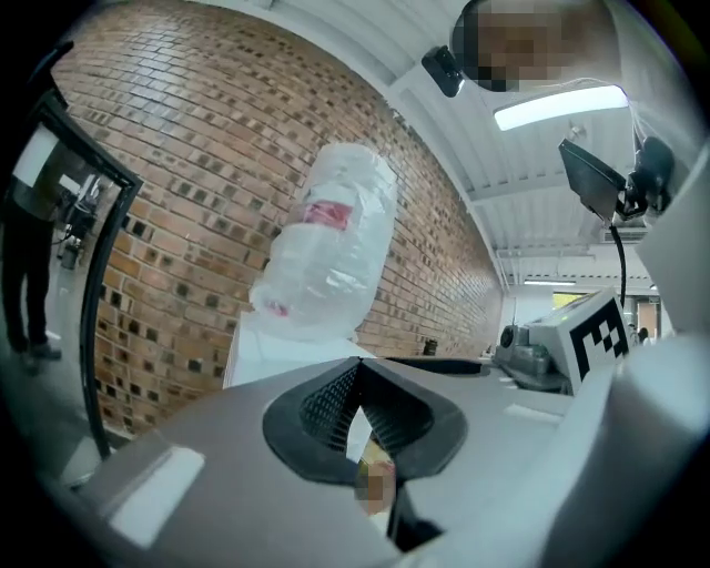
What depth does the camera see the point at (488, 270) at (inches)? 97.2in
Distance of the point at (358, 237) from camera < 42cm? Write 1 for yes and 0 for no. 1
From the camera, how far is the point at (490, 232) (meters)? 2.534m
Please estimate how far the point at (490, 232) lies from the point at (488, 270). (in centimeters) 72.8cm
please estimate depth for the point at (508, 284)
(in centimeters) 349.9cm
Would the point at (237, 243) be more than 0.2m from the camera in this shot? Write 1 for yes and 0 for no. 1
